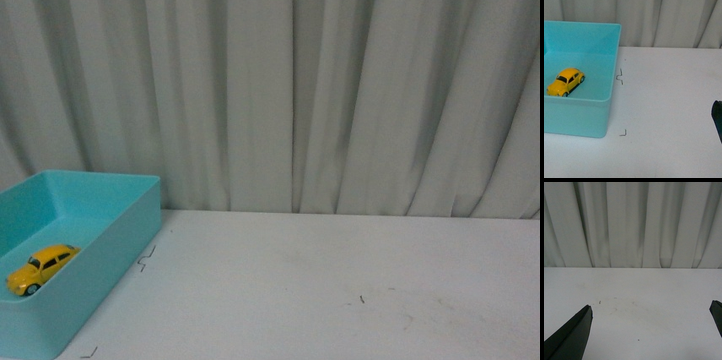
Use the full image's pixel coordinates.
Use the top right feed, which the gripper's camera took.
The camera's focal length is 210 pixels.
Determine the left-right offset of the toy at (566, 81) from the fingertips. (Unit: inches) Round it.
left: 4 inches
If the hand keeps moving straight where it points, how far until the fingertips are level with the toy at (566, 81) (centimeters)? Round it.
29 centimeters
